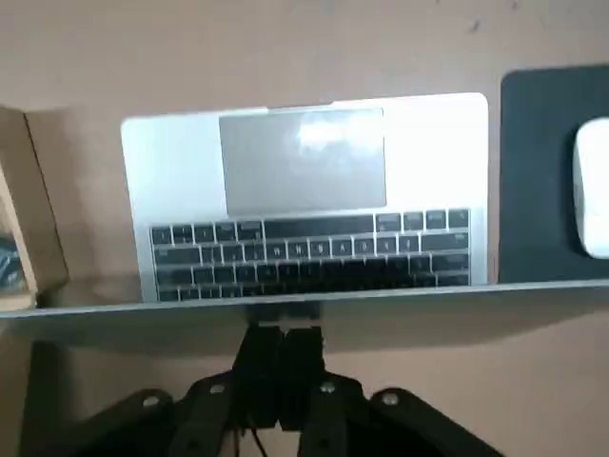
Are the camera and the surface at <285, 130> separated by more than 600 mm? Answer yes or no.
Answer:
No
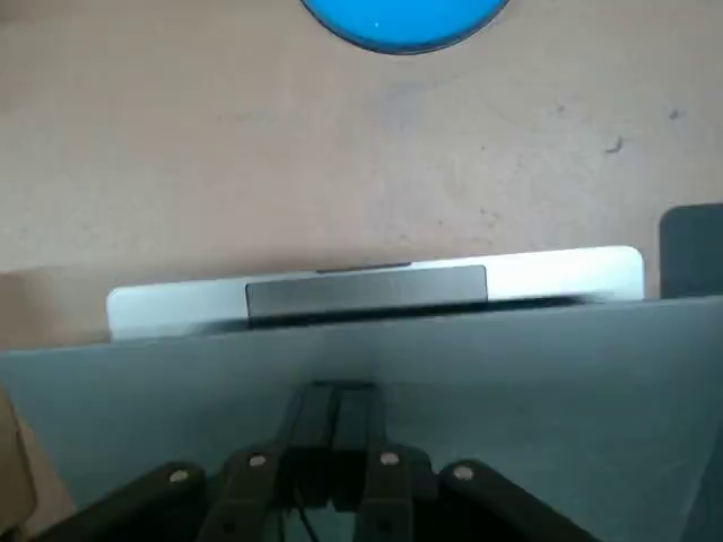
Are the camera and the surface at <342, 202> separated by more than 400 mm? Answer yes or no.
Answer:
No
